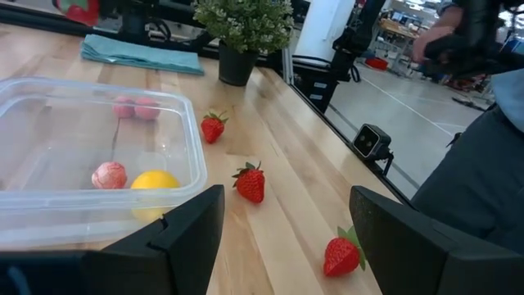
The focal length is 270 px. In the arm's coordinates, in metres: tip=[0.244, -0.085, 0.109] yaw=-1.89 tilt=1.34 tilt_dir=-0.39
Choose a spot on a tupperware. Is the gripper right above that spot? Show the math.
Tupperware: at (49, 106)
Going straight down, the gripper lands: below the image
Gap right in the image ≈ -0.217 m
Gap up in the image ≈ 0.177 m
Image right, in the arm's axes = (cos(yaw), sin(yaw)) = (cos(-1.89), sin(-1.89)) = (-0.314, -0.949)
Image up, in the arm's axes = (-sin(yaw), cos(yaw)) = (0.949, -0.314)
Move = gap right × image right + gap up × image up = -0.217 × (-0.314, -0.949) + 0.177 × (0.949, -0.314) = (0.236, 0.150) m
Target = tip + move = (0.244, -0.085) + (0.236, 0.150) = (0.480, 0.065) m
Length of the move = √(0.236² + 0.150²) = 0.280 m
Lined up (within 0.02 m)? 0.280 ≥ 0.02, so no
